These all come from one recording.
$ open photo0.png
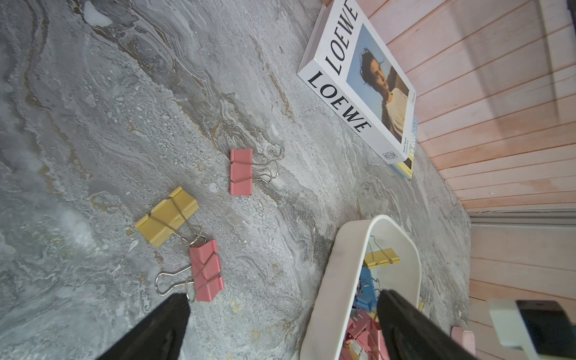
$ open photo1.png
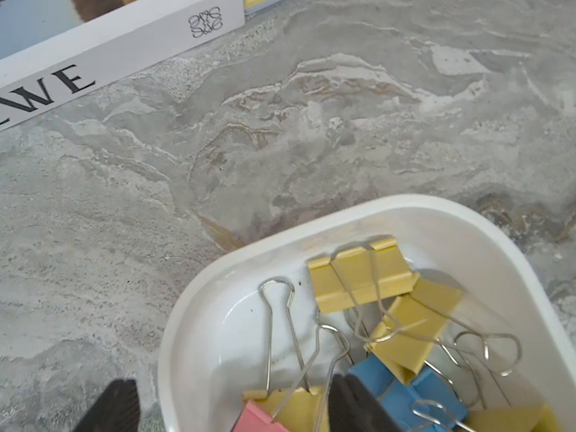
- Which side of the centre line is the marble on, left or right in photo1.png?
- Right.
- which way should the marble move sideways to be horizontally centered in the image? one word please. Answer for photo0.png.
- Right.
